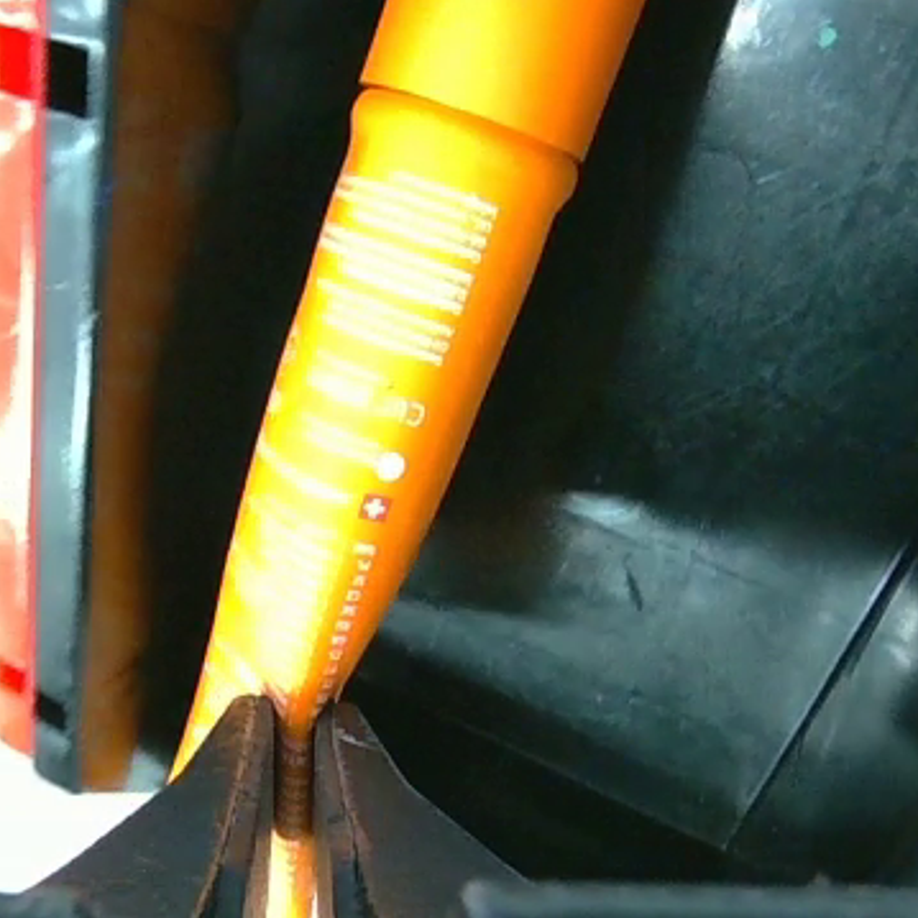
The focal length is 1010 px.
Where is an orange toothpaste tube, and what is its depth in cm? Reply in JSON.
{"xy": [484, 77], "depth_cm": 10.8}
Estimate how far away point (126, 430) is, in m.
0.134
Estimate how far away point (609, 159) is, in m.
0.146
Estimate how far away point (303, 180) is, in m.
0.143
